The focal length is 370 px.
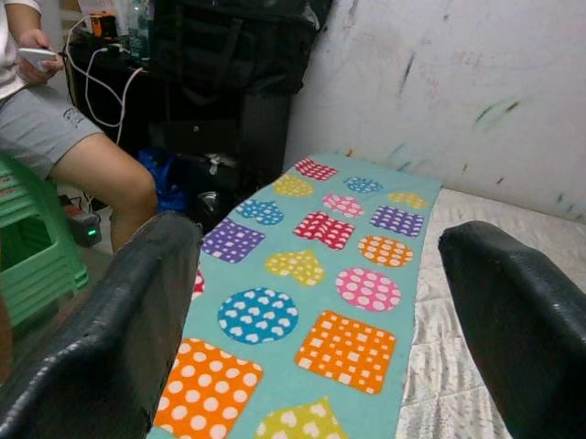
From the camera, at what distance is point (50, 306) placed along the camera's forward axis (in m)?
1.01

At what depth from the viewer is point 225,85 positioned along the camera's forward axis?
41.26 inches

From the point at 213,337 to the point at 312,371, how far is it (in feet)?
0.51

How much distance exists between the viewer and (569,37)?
102.9 cm

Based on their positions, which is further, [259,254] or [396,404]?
[259,254]

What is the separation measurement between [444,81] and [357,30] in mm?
333

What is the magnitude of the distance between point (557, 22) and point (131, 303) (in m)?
1.34

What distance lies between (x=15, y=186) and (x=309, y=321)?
73.6 centimetres

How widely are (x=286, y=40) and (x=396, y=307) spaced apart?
78.2 centimetres

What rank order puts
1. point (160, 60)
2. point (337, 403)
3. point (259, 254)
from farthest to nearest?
point (160, 60) > point (259, 254) > point (337, 403)

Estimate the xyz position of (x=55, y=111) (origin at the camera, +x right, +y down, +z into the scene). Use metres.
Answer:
(-0.532, -0.239, 0.833)

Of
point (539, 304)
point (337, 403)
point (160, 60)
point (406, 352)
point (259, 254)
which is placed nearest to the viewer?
point (539, 304)

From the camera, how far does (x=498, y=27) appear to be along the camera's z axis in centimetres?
108.8

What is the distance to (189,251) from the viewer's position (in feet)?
0.30

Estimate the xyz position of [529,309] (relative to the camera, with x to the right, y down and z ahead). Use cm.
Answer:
(4.2, 1.6, 6.7)

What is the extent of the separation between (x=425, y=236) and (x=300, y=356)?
1.714ft

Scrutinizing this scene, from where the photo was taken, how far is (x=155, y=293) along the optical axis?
0.227ft

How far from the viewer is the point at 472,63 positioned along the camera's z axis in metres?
1.15

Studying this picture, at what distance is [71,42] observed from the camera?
1190mm

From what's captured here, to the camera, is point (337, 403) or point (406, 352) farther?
point (406, 352)

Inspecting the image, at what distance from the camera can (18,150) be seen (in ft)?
2.64

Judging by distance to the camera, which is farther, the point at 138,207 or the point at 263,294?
the point at 138,207

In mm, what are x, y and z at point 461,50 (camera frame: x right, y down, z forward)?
(516, -515, 1145)
